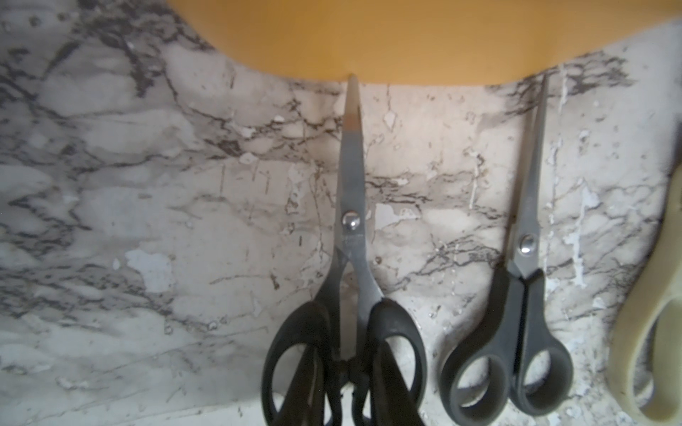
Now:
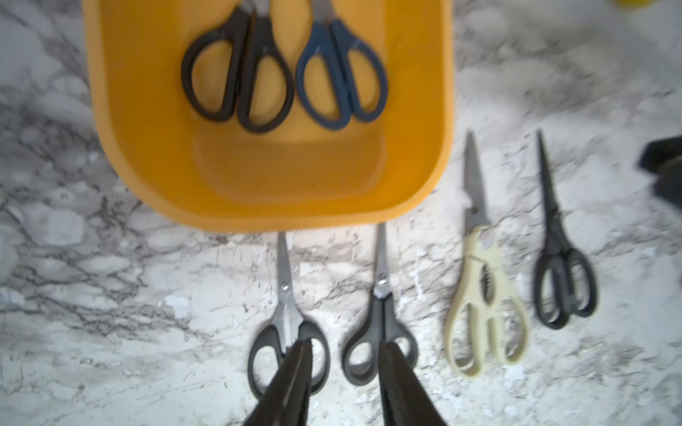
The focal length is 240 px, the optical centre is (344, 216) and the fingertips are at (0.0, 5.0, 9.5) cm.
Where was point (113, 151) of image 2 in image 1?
out of view
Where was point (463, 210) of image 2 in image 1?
[675, 125]
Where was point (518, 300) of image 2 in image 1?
out of view
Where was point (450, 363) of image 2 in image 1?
[619, 394]
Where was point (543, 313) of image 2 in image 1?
out of view
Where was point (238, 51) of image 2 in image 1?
out of view
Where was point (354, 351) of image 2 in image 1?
[470, 366]
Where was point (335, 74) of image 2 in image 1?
out of view
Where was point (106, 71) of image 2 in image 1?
out of view
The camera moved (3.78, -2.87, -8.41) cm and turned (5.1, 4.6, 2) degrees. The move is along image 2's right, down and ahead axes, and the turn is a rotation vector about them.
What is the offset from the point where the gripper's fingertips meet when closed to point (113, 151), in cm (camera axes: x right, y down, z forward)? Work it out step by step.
Match in image 1: out of view, so can't triangulate
Depth by eye ≈ 9.7 cm
Right of the camera = (x − centre x) × depth ÷ focal length = (113 − 344) × 9.7 ÷ 240 = -9.3 cm
Down from the camera = (y − centre y) × depth ÷ focal length = (151 − 216) × 9.7 ÷ 240 = -2.6 cm
Offset = (right, down, depth) − fingertips = (-9.3, -2.6, 9.7) − (0.0, 5.0, 9.5) = (-9.3, -7.6, 0.2) cm
Would the fingertips close on that exact spot? no
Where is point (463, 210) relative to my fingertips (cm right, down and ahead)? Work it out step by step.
Match in image 1: (675, 125)
Lens distortion: small
Without the rotation = (675, 125) rotated by (-5.1, -4.6, -2) degrees = (614, 146)
Disparity in x = 614 − 463 = 151 px
Pixels from centre = 614 − 344 = 270 px
Depth = (focal length × move right − pixels from centre × move ahead) ÷ disparity = (240 × 3.78 − 270 × (-8.41)) ÷ 151 = (907.2 − (-2270.7)) ÷ 151 = 3177.9 ÷ 151 = 21.0 cm
Right of the camera = (x − centre x) × depth ÷ focal length = (463 − 344) × 21.0 ÷ 240 = 10.4 cm
Down from the camera = (y − centre y) × depth ÷ focal length = (210 − 216) × 21.0 ÷ 240 = -0.5 cm
Offset = (right, down, depth) − fingertips = (10.4, -0.5, 21.0) − (0.0, 5.0, 9.5) = (10.4, -5.5, 11.5) cm
Would the fingertips close on that exact spot? no
